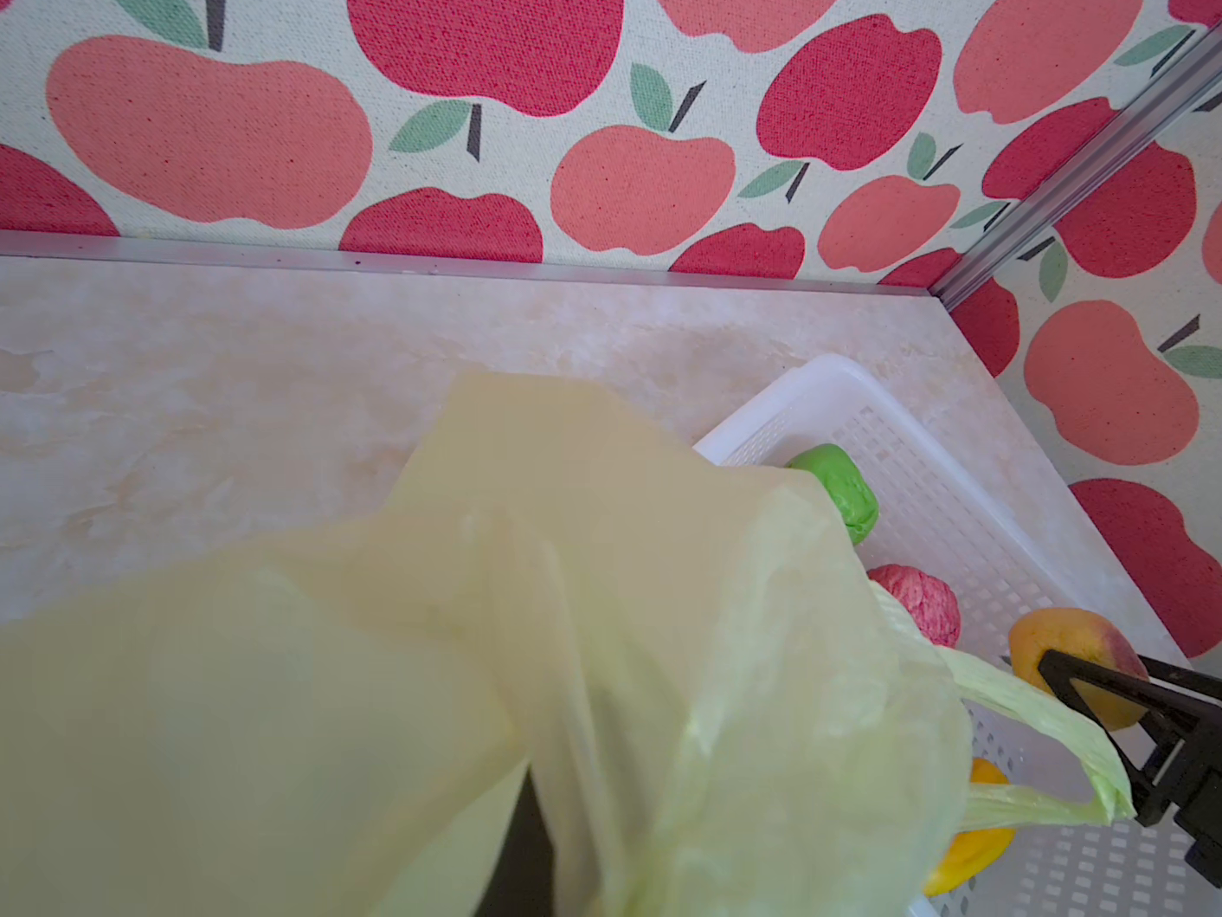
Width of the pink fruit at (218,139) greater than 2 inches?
Yep
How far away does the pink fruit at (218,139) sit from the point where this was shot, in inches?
15.7 inches
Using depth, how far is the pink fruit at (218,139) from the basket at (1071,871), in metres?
0.718 metres
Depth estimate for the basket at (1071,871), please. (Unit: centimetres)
36.9 centimetres
